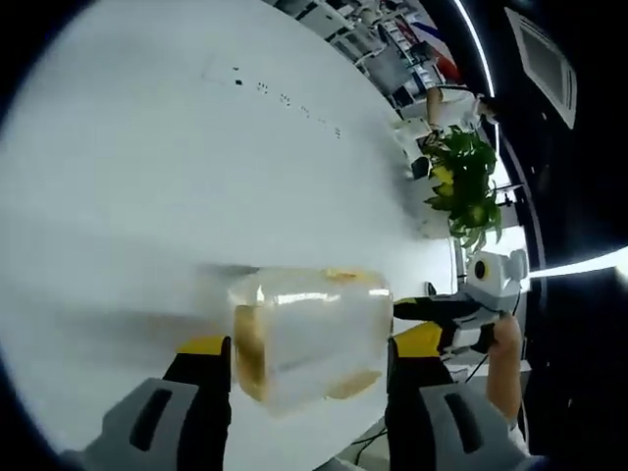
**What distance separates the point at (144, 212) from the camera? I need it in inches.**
5.2 inches

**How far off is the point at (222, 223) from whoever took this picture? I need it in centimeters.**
18.4 centimeters

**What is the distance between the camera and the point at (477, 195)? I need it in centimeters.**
40.6 centimeters

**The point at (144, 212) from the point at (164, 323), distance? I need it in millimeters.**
93 millimeters

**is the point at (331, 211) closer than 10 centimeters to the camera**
no

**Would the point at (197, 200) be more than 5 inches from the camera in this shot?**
yes

